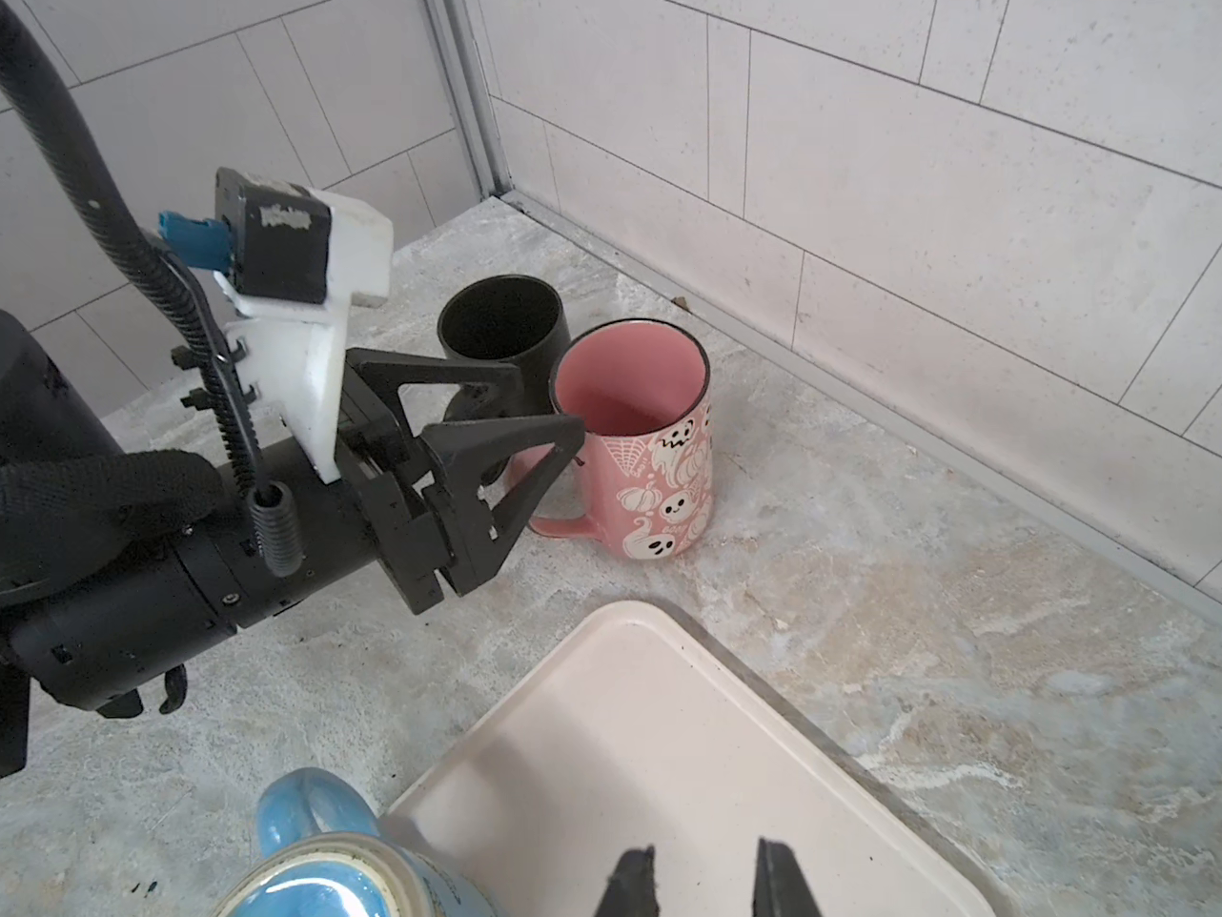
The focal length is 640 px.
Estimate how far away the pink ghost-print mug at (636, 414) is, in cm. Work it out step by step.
Real size ≈ 13.4 cm
Edges: (614, 553), (651, 320)
Size in the image = √((651 − 614)² + (553 − 320)²) = 236 px
Depth = focal length × real size / size in the image = 640 × 13.4 / 236 = 36.3 cm
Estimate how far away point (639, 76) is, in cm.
49.9
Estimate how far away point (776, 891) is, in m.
0.081
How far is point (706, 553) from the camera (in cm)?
42.4
